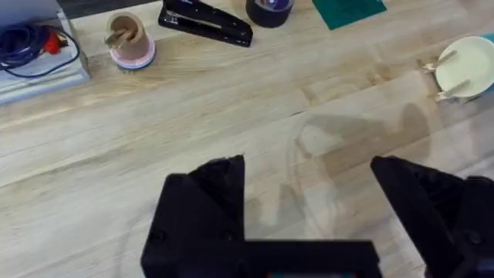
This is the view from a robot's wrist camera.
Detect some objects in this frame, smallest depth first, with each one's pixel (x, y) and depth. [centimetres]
- dark blue cable: [20, 44], 44.9 cm
- wooden clothespin: [117, 38], 45.6 cm
- brown tape roll: [128, 36], 45.8 cm
- black stapler: [195, 17], 52.1 cm
- cream round lid: [473, 61], 53.6 cm
- black tape roll: [262, 16], 56.0 cm
- wooden clothespin: [445, 95], 58.3 cm
- wooden clothespin: [430, 68], 60.1 cm

